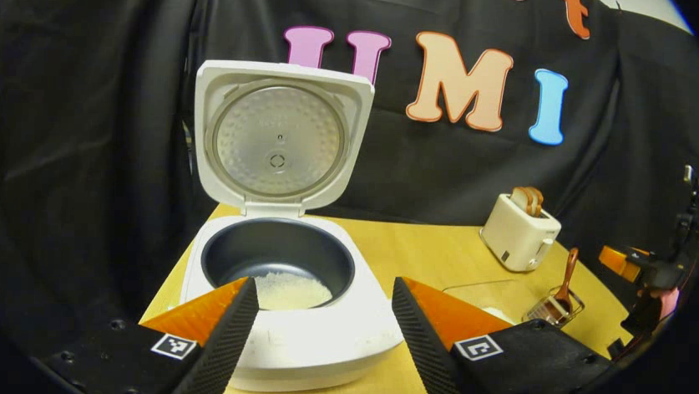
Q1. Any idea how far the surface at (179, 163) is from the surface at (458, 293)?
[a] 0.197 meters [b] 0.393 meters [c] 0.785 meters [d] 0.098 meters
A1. c

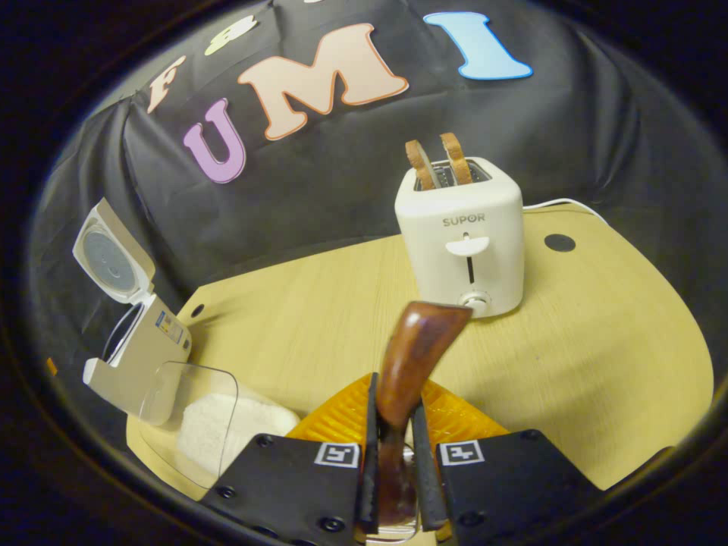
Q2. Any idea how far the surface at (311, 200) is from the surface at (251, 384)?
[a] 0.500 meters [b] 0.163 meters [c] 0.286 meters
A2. a

